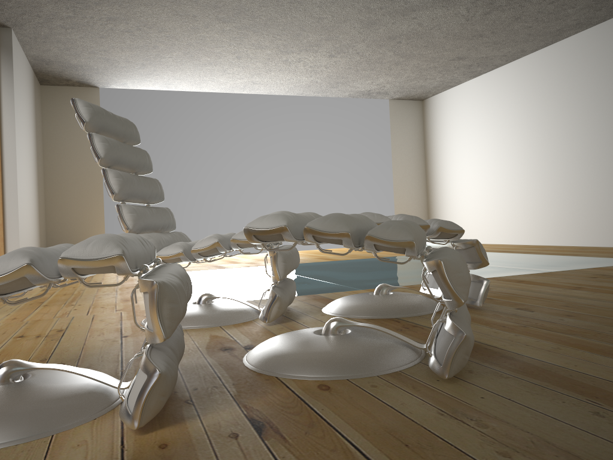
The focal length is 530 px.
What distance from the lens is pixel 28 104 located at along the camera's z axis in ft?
19.8

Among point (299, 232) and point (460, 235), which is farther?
point (460, 235)

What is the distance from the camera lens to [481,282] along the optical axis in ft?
7.44

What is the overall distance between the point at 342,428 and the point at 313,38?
5.36 meters

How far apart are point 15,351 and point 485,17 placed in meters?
5.24

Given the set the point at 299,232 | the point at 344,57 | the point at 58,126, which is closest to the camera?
the point at 299,232

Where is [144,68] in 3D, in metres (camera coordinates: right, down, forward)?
(-2.03, -1.82, 6.64)

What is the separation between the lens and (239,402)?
1203 millimetres

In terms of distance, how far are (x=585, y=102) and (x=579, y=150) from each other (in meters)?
0.54

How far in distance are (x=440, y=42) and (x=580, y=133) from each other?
193 centimetres

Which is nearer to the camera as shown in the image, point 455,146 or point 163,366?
point 163,366

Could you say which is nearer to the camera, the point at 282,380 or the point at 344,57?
the point at 282,380

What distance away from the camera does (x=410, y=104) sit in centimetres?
909

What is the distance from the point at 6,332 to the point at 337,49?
16.3 feet

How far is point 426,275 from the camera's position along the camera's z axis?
274 centimetres

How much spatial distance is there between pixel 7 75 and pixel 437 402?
540cm

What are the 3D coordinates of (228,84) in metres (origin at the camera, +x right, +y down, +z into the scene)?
(-1.11, -1.84, 7.53)

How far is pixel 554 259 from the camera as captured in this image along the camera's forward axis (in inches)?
181

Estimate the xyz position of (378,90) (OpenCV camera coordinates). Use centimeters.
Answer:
(112, -193, 832)

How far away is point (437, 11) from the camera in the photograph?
526 cm

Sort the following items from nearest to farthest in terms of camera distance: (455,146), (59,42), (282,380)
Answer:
(282,380), (59,42), (455,146)

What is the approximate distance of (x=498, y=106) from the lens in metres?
7.38

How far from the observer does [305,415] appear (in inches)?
43.3
